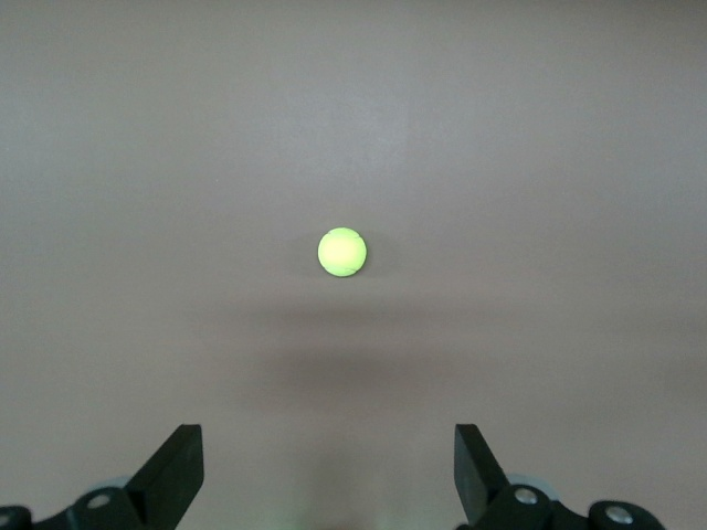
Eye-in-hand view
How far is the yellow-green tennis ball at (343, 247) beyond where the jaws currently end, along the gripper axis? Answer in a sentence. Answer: The approach-axis offset between the TCP and the yellow-green tennis ball at (343, 247) is 41.0 centimetres.
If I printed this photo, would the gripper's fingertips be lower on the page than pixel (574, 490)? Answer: No.
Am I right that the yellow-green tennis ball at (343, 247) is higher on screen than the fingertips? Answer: Yes.
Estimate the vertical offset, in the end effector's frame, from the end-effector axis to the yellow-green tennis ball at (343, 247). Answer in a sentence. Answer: Relative to where the jaws point in the wrist view, the yellow-green tennis ball at (343, 247) is 5.6 centimetres up.
